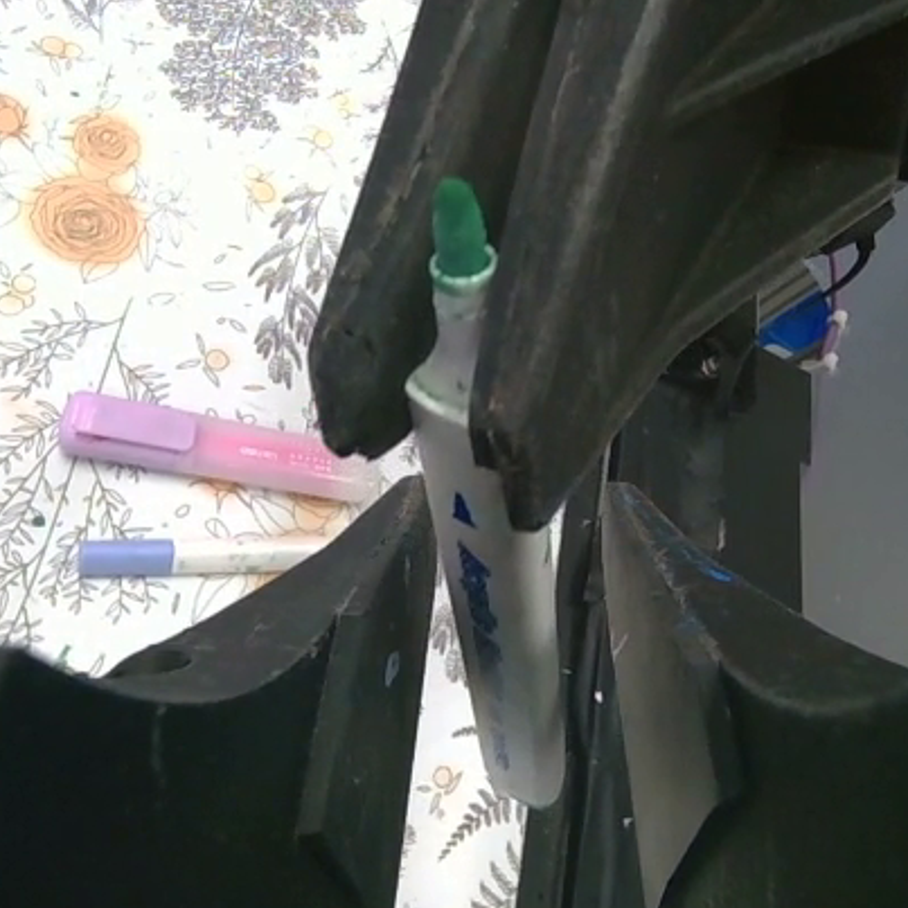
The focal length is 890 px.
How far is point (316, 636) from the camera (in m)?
0.081
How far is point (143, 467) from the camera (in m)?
0.326
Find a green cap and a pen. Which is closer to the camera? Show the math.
Green cap: at (460, 235), depth ≈ 7.2 cm
Pen: at (109, 429), depth ≈ 31.3 cm
Depths: 7.2 < 31.3
Answer: green cap
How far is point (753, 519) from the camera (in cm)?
46.8
